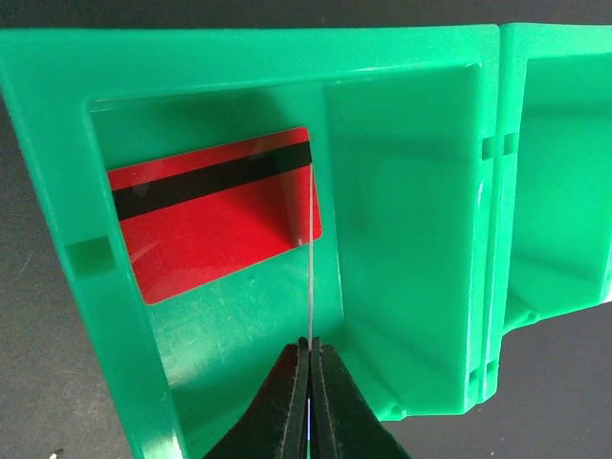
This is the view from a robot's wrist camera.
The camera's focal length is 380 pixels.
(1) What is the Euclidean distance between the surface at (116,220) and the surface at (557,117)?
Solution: 23 cm
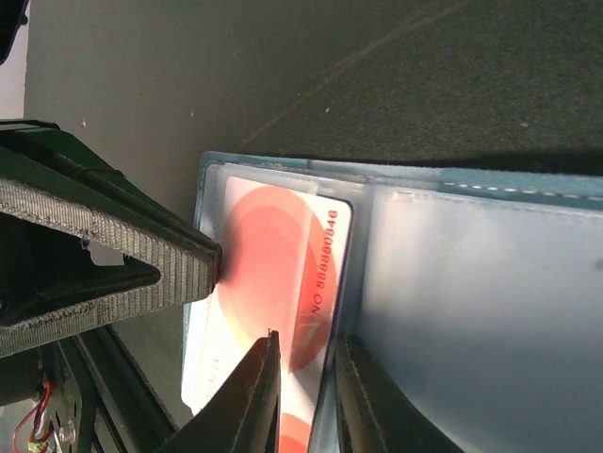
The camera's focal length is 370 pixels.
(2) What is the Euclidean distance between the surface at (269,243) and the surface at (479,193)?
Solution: 6 cm
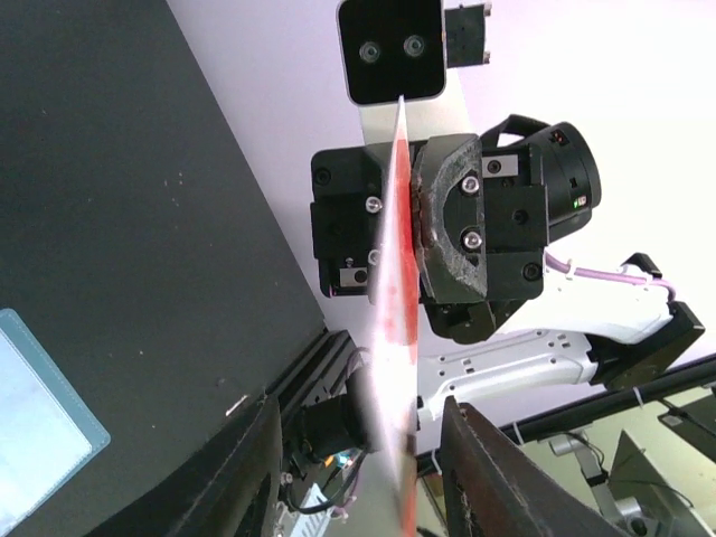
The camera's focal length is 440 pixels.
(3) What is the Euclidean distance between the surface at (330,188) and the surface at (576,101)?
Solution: 64 cm
